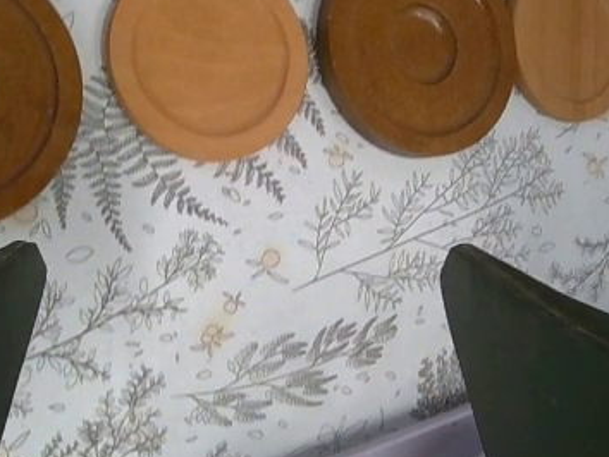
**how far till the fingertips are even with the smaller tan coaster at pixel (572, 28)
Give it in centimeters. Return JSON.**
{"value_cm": 21.3}

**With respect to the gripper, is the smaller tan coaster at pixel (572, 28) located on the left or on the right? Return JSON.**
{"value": "right"}

